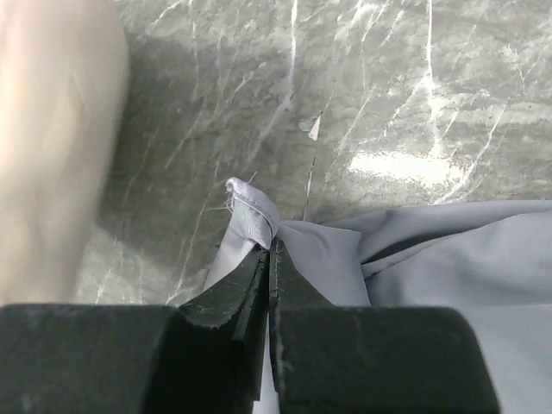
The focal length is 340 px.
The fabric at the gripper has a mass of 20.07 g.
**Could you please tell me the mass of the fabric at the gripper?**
The fabric has a mass of 20.07 g.

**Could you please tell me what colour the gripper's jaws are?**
Black or dark grey.

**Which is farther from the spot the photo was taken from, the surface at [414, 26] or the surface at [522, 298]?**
the surface at [414, 26]

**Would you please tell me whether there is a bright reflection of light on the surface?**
Yes, there is a bright reflection on the surface.

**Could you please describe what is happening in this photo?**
A dark gripper at the bottom of the view is at the edge of a piece of smooth, greyish fabric, which appears to be pinched between its jaws. The fabric lies on a shiny marble-patterned surface with pale veins. A blurry, pale beige shape fills the upper left side.

